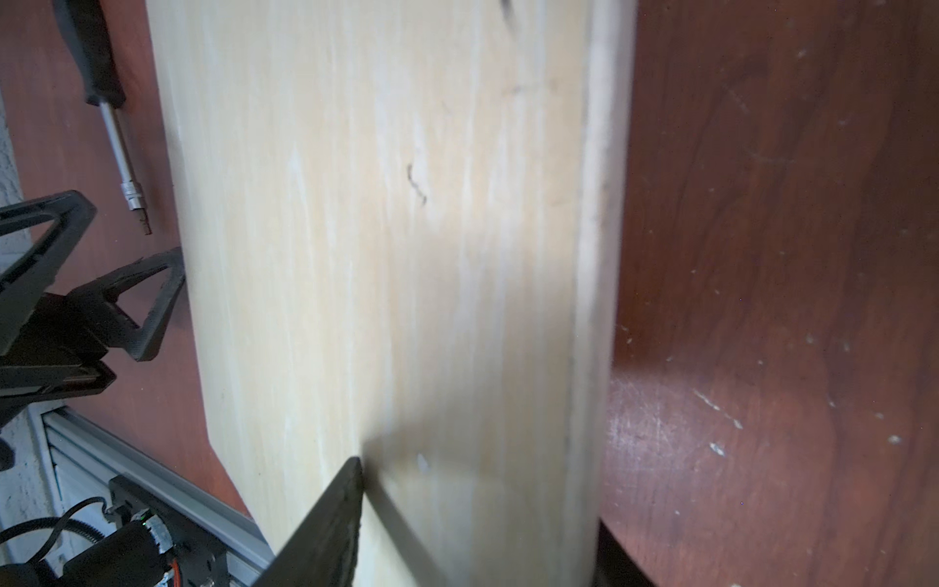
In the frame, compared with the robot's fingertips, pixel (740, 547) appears lower.
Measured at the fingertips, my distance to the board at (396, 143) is 8.4 cm.
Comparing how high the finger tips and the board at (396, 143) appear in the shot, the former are lower.
